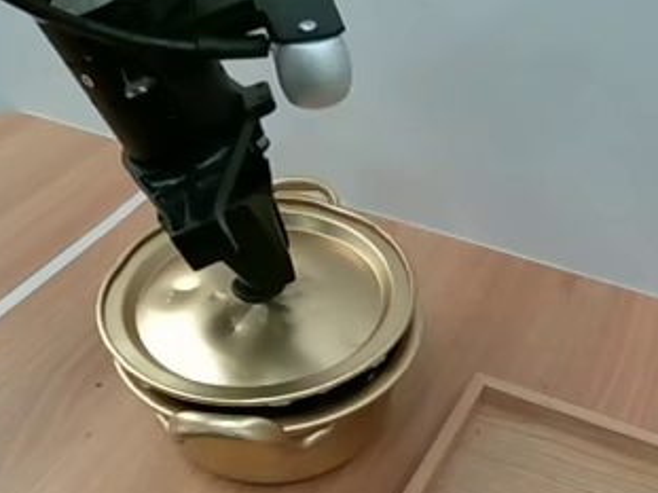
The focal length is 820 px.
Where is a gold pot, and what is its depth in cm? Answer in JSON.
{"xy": [297, 445], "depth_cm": 40.0}
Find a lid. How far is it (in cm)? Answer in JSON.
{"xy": [206, 348], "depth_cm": 41.8}
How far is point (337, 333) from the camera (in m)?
0.430
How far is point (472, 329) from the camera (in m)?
0.554
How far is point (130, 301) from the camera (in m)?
0.438
